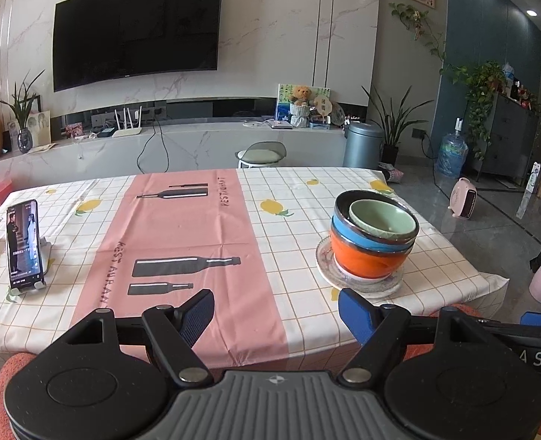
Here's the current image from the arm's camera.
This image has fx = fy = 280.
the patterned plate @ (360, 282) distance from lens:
36.4 centimeters.
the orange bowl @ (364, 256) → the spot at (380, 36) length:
208.9 centimeters.
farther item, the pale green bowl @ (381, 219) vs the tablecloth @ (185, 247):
The tablecloth.
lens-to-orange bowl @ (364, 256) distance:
33.6 centimeters.
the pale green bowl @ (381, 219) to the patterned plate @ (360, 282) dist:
9.4 centimeters.
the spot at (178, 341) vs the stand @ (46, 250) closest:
The spot at (178, 341).
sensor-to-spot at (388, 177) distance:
176.9 centimeters.
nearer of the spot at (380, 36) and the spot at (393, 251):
The spot at (393, 251).
